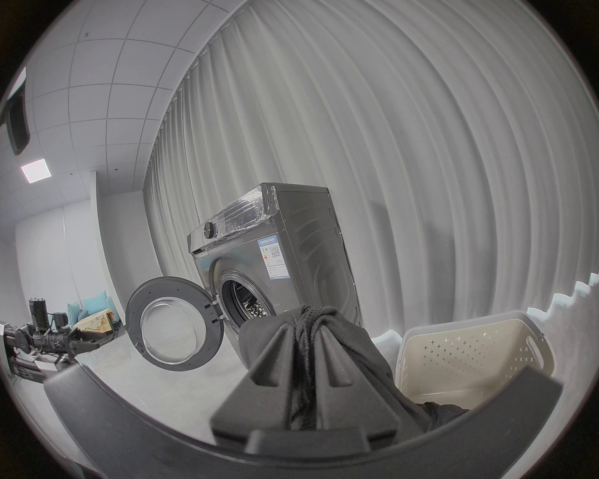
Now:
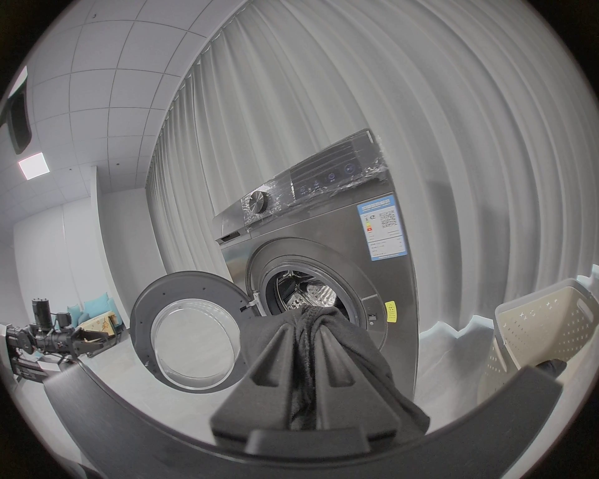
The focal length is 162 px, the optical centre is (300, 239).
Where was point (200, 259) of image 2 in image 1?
[190, 261]
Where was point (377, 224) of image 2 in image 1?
[269, 255]
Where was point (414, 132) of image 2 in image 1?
[358, 155]
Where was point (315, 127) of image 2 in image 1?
[278, 149]
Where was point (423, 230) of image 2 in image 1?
[365, 247]
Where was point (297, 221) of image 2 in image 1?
[230, 247]
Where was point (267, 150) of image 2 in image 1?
[239, 170]
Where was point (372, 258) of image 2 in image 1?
[270, 278]
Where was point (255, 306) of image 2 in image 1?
[217, 305]
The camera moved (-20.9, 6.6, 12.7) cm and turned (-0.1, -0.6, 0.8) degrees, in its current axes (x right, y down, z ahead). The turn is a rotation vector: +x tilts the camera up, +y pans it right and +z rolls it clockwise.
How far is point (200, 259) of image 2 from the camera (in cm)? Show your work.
In image 1: (190, 261)
Lens distortion: too large to triangulate
Estimated depth ≈ 165.2 cm
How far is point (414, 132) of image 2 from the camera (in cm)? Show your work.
In image 1: (358, 155)
Lens distortion: too large to triangulate
Estimated depth ≈ 49.4 cm
